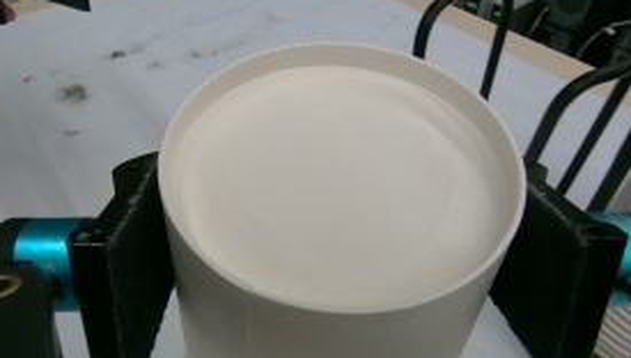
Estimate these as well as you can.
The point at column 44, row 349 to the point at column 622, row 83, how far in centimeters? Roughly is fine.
about 27 cm
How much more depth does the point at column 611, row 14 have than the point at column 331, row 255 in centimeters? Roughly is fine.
about 146 cm
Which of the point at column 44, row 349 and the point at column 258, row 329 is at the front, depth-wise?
the point at column 44, row 349
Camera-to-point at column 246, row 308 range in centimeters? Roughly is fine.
about 7 cm
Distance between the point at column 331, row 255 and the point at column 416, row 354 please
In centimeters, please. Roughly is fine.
about 2 cm
